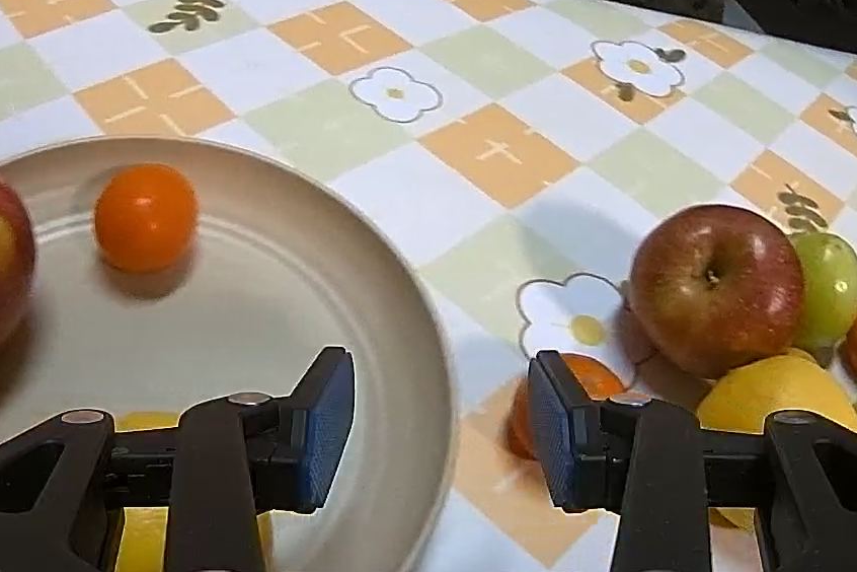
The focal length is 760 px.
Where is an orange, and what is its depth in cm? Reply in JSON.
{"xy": [145, 218], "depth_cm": 23.6}
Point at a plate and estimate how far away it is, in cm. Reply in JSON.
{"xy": [286, 273], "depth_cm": 26.5}
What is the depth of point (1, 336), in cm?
19.5
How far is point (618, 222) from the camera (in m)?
0.331
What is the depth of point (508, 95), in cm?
38.4
